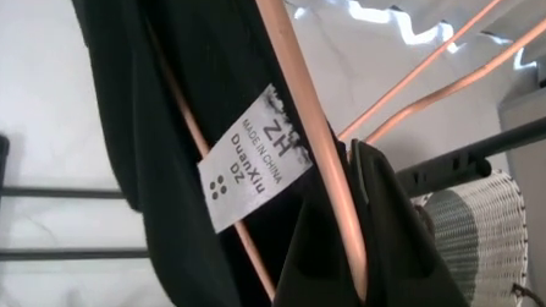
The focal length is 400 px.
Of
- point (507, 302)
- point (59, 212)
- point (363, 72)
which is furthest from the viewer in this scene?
point (363, 72)

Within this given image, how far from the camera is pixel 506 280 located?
79.0 centimetres

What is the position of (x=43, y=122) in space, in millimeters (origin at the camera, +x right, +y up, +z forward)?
(-550, 73, 1009)

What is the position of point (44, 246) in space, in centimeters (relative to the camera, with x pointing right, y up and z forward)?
(-51.9, -21.3, 94.8)

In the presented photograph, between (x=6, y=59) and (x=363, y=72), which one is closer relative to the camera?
(x=6, y=59)

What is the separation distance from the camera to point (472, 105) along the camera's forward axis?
1.415m

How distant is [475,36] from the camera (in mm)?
1464

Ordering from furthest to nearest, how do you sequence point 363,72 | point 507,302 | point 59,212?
1. point 363,72
2. point 59,212
3. point 507,302

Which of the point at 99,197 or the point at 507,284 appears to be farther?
the point at 99,197

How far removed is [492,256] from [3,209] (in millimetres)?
1124

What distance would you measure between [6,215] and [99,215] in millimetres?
188

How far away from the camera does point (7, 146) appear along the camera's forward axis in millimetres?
974

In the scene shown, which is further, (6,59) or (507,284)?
(6,59)

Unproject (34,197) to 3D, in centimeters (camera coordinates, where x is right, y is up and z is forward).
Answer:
(-54.9, -10.3, 96.7)

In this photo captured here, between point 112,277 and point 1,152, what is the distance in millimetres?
379

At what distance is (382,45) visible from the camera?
4.382ft

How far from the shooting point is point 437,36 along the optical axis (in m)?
1.417

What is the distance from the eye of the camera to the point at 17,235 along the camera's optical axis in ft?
3.086

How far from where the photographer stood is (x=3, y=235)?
932 mm

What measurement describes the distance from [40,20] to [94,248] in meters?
0.588

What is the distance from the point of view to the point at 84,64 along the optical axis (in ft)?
3.474

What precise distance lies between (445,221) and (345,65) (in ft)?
1.917

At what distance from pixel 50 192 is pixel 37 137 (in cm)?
13.8
